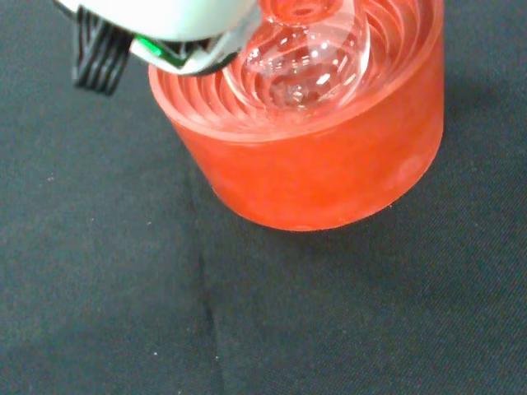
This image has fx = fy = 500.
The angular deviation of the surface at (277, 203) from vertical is 0°.
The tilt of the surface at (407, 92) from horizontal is 89°.
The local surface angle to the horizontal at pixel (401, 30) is 45°.
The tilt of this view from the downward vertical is 39°.
